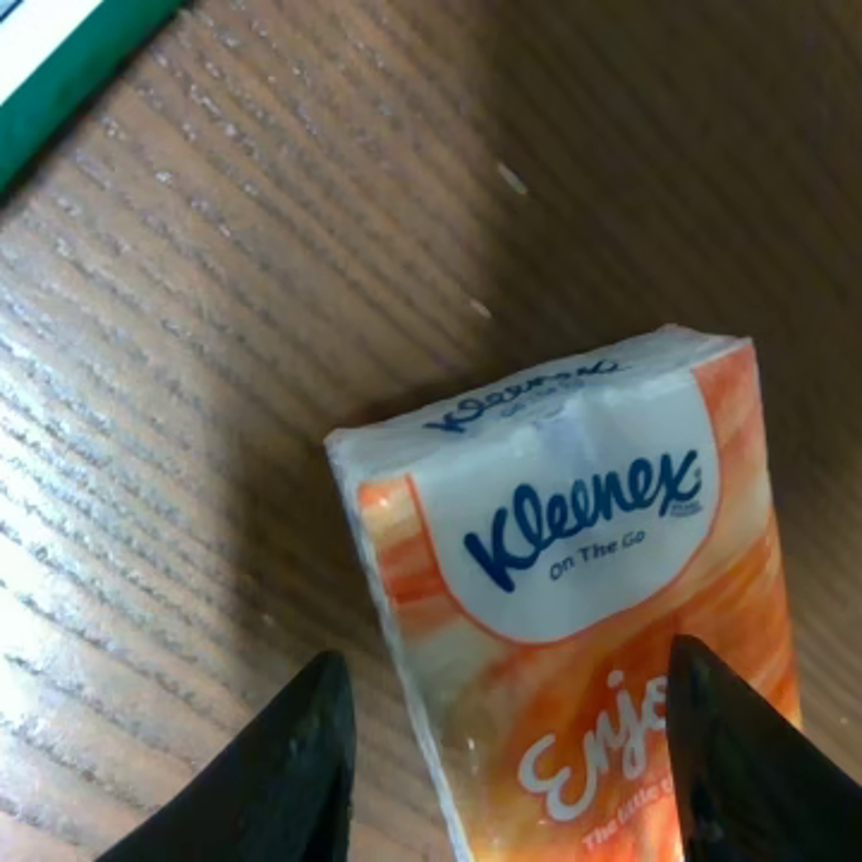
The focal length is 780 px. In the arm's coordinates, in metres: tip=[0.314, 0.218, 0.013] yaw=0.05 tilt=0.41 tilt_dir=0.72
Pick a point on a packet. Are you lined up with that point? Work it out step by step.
Packet: at (559, 494)
Going straight down, the gripper lands at: (489, 712)
Gap right in the picture ≈ 0.005 m
Gap up in the picture ≈ 0.029 m
Picture right, in the arm's axes = (cos(yaw), sin(yaw)) = (cos(0.05), sin(0.05)) = (0.999, 0.050)
Picture up, in the arm's axes = (-sin(yaw), cos(yaw)) = (-0.050, 0.999)
Move = gap right · picture right + gap up · picture up = 0.005 · (0.999, 0.050) + 0.029 · (-0.050, 0.999) = (0.004, 0.029) m
Target = tip + move = (0.314, 0.218) + (0.004, 0.029) = (0.318, 0.247) m
Length of the move = √(0.004² + 0.029²) = 0.029 m
Lined up (within 0.02 m)? 0.029 ≥ 0.02, so no
